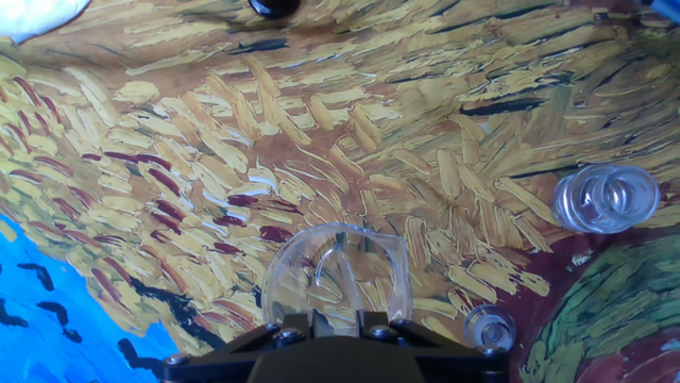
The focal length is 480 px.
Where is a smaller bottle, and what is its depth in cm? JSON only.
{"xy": [606, 198], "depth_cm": 29.8}
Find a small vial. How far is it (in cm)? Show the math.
Location: (490, 330)
Opposite edges: (464, 326), (515, 328)
Size in the image = √((515 − 464)² + (328 − 326)²) = 51 px
Real size ≈ 3.7 cm
Distance = focal length × real size ÷ size in the image = 480 × 3.7 ÷ 51 = 34.8 cm
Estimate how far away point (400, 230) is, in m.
0.376
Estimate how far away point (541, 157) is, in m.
0.370
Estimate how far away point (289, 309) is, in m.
0.377
